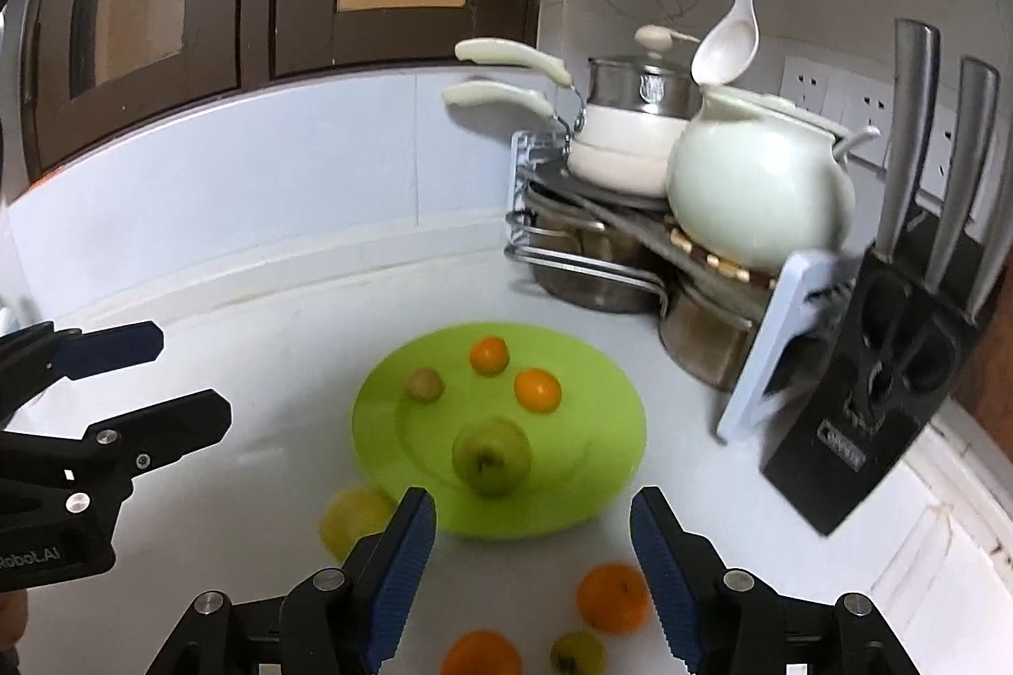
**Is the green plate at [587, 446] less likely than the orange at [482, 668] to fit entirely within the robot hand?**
yes

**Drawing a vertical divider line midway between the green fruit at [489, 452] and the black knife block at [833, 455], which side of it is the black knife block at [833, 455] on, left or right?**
right

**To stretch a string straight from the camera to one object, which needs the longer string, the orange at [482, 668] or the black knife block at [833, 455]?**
the black knife block

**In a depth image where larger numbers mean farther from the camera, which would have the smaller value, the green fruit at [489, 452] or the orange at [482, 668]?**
the orange

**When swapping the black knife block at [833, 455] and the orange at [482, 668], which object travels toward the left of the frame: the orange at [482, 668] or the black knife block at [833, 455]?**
the black knife block

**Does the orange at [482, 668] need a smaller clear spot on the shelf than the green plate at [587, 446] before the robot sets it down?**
yes

